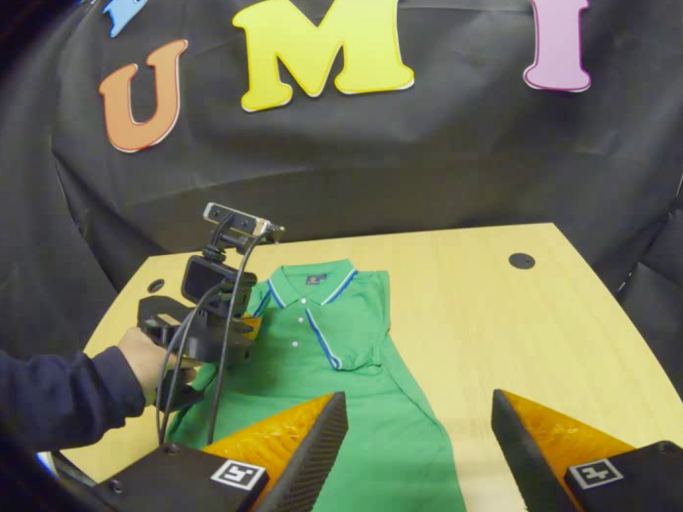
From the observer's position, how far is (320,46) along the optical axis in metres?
0.496

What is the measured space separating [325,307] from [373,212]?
0.924ft

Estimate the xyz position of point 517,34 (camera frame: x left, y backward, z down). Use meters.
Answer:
(-0.297, -0.392, -0.500)

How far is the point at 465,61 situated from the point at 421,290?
0.509 m

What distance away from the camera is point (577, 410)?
0.863 ft

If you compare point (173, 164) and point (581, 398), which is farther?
point (173, 164)

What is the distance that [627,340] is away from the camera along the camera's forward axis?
0.317m

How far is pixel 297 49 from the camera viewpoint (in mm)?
504

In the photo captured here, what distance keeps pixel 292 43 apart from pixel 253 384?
69.3 cm

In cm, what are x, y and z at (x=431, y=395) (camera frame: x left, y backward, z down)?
(-10.6, -35.3, 20.2)

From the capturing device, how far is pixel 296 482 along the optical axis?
0.246 ft

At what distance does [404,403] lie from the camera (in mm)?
351

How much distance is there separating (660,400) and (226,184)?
0.936m

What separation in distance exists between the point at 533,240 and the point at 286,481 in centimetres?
69.9

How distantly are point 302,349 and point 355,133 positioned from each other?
0.463 metres

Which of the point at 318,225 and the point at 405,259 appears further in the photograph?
the point at 318,225

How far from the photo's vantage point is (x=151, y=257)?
0.830 metres

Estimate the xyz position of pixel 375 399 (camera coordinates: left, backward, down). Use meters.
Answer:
(-0.035, -0.364, 0.206)

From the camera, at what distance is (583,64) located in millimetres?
382

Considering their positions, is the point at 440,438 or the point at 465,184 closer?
the point at 440,438

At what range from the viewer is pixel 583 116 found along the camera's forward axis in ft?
1.498
